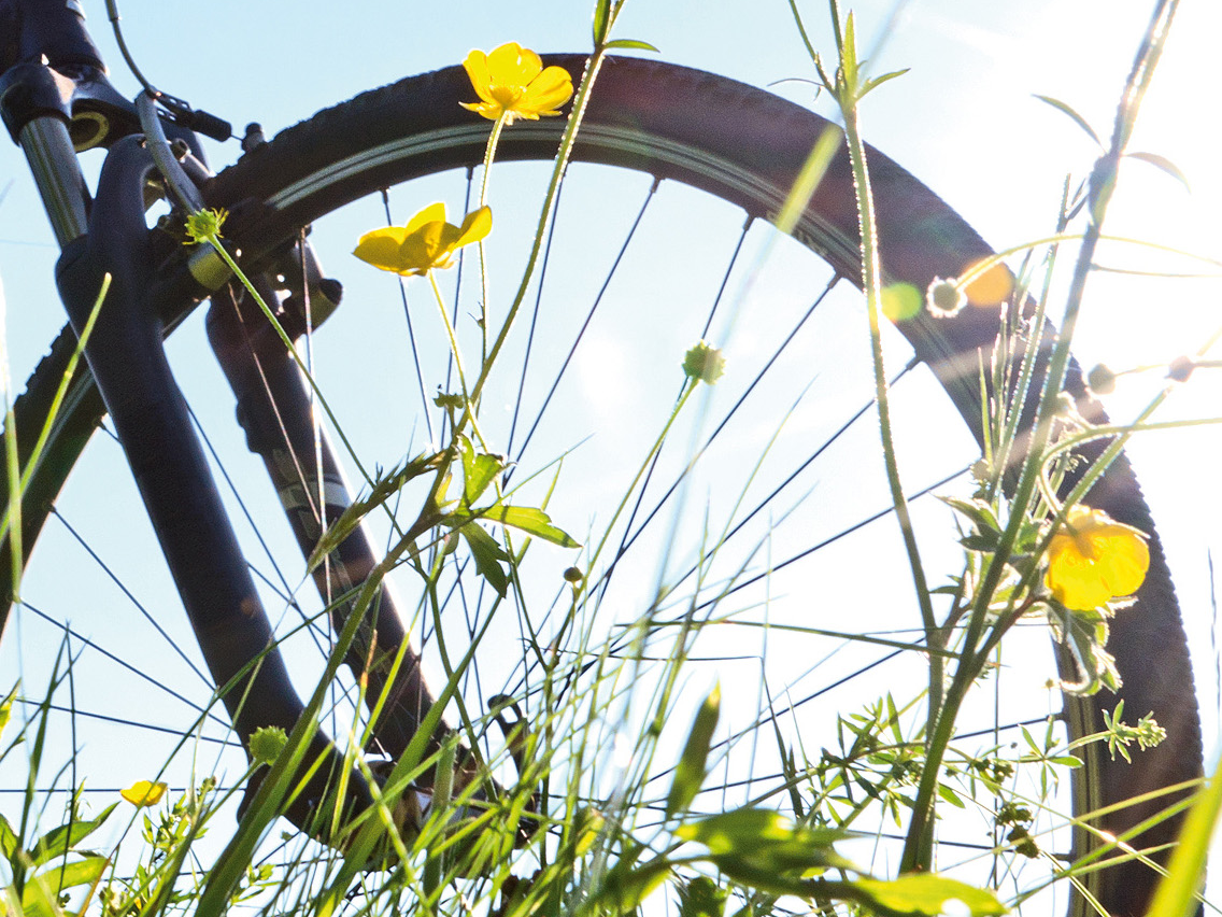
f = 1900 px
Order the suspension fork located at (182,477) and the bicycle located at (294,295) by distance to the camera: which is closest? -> The suspension fork
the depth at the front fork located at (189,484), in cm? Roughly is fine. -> 85 cm
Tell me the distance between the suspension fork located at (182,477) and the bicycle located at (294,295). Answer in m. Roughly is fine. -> 0.19 m
